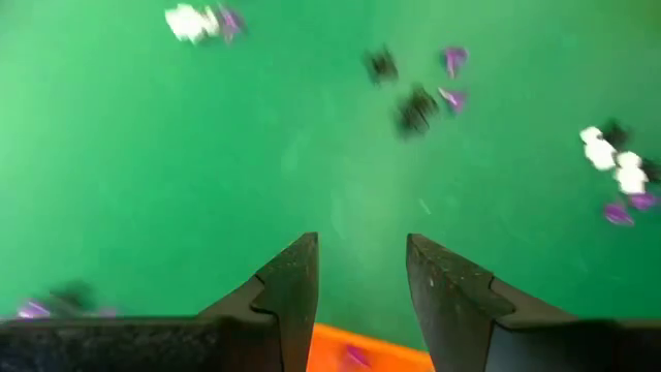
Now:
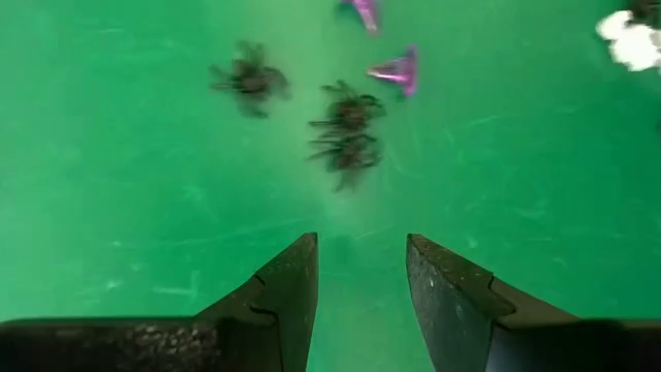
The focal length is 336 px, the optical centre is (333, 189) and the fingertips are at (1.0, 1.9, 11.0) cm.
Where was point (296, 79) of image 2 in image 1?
[402, 76]
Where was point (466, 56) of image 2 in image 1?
[495, 109]
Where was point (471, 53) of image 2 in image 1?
[499, 109]
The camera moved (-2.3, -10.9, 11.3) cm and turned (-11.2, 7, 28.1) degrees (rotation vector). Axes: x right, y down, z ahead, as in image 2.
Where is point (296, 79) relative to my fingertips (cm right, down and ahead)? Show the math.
Match in image 1: (402, 76)
Lens distortion: small
Corrected for the turn = (402, 76) rotated by (11.2, -7, -28.1) degrees = (283, -11)
Parallax in y = -11 - 79 = -90 px
Pixels from centre = -11 - 189 = -200 px
Depth = (focal length * move down - pixels from centre * move ahead) / parallax = (336 * (-10.9) - (-200) * 11.3) / (-90) = (-3662.4 - (-2260)) / (-90) = -1402.4 / (-90) = 15.6 cm
Right of the camera = (x - centre x) * depth / focal length = (296 - 333) * 15.6 / 336 = -1.7 cm
Down from the camera = (y - centre y) * depth / focal length = (79 - 189) * 15.6 / 336 = -5.1 cm
From the fingertips = (right, down, depth) - fingertips = (-1.7, -5.1, 15.6) - (1.0, 1.9, 11.0) = (-2.7, -7.0, 4.6) cm
Between the fingers? no
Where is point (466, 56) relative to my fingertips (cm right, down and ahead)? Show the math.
Match in image 1: (495, 109)
Lens distortion: small
Corrected for the turn = (495, 109) rotated by (11.2, -7, -28.1) degrees = (386, -19)
Parallax in x = 386 - 466 = -80 px
Pixels from centre = 386 - 333 = 53 px
Depth = (focal length * move right - pixels from centre * move ahead) / parallax = (336 * (-2.3) - 53 * 11.3) / (-80) = (-772.8 - 598.9) / (-80) = -1371.7 / (-80) = 17.1 cm
Right of the camera = (x - centre x) * depth / focal length = (466 - 333) * 17.1 / 336 = 6.8 cm
Down from the camera = (y - centre y) * depth / focal length = (56 - 189) * 17.1 / 336 = -6.8 cm
From the fingertips = (right, down, depth) - fingertips = (6.8, -6.8, 17.1) - (1.0, 1.9, 11.0) = (5.8, -8.7, 6.1) cm
Between the fingers? no
